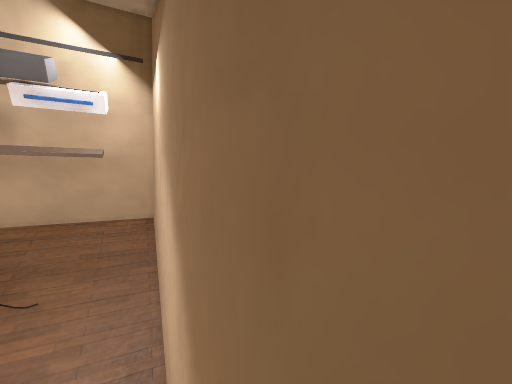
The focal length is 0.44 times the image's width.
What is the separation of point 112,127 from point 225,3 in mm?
3147

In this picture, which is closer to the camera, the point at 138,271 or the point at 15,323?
the point at 15,323

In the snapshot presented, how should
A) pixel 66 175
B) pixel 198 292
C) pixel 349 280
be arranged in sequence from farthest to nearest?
pixel 66 175 → pixel 198 292 → pixel 349 280

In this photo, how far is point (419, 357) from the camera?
11.9 centimetres

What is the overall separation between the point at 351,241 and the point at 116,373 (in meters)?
2.60

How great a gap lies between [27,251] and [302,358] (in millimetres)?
3800

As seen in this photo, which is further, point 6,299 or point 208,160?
point 6,299

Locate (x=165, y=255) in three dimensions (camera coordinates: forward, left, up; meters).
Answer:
(1.689, 0.645, -0.453)

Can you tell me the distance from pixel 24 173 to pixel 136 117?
1.46 metres

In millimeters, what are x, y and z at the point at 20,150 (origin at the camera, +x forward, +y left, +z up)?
(2139, 2127, 375)

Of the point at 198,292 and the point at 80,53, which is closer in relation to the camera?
the point at 198,292

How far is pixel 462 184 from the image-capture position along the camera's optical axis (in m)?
0.10

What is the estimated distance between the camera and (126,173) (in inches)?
129.39

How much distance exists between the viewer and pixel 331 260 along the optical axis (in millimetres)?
175

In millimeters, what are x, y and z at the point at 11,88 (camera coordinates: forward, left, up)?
(2020, 2086, 883)

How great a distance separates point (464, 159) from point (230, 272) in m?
0.35

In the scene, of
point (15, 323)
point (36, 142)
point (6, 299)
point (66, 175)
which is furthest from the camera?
point (66, 175)

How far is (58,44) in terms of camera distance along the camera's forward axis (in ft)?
7.49

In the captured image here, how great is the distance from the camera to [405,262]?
0.409 ft

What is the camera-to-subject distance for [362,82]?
0.479 ft

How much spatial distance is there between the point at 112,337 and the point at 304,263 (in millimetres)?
2699

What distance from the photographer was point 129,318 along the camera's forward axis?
2341mm

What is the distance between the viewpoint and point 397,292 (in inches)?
5.08
